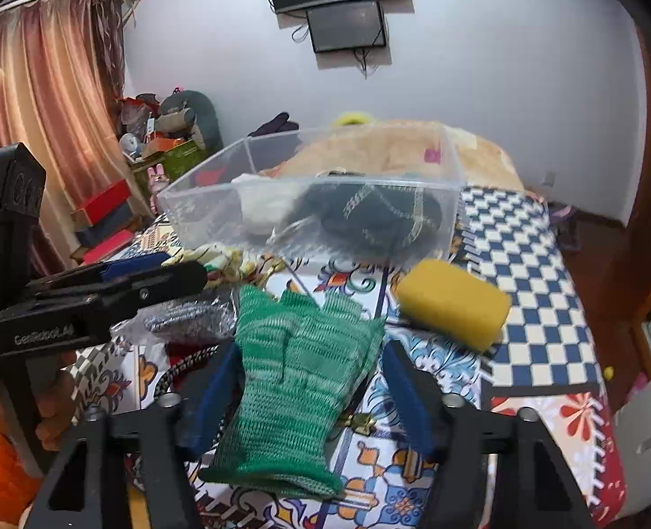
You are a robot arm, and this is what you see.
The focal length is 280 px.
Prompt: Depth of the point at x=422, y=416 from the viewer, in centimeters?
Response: About 6.8 cm

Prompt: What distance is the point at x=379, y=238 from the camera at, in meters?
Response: About 0.190 m

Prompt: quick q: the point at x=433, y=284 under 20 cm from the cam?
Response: Yes

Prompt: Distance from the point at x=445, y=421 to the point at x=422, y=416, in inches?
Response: About 0.3 in

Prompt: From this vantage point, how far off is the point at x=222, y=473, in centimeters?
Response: About 8.0 cm

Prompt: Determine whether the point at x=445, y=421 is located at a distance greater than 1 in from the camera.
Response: Yes

